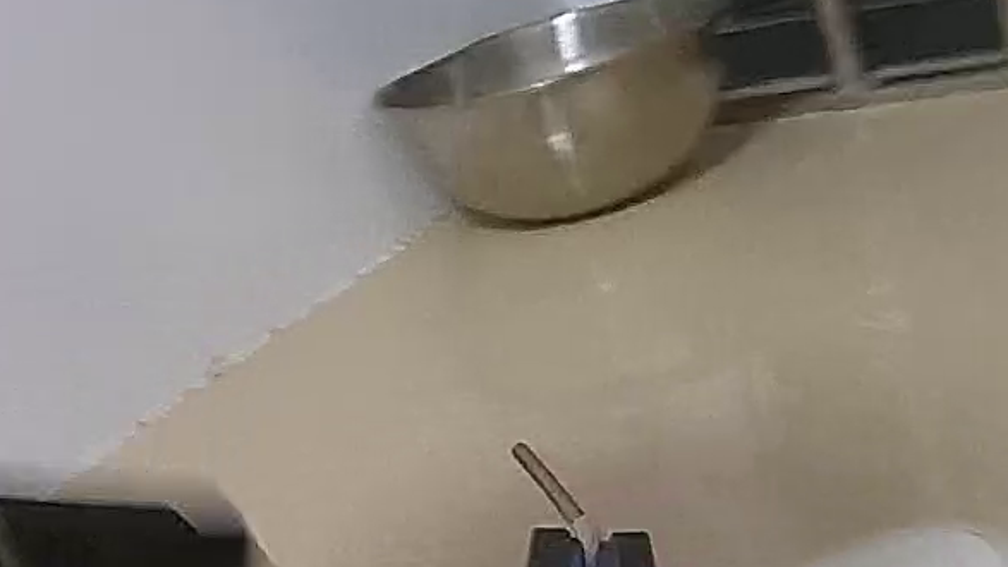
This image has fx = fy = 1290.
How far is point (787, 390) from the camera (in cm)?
49.1
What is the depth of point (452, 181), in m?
0.819
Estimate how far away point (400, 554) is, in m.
0.455
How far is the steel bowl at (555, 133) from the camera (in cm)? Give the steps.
Physical size: about 20.4 cm
Edge pixels: (412, 161), (719, 74)
Size in pixels = sqrt((719 - 412)^2 + (161 - 74)^2) = 319 px
Depth = focal length * physical size / size in pixels = 1290 * 20.4 / 319 = 82.5 cm
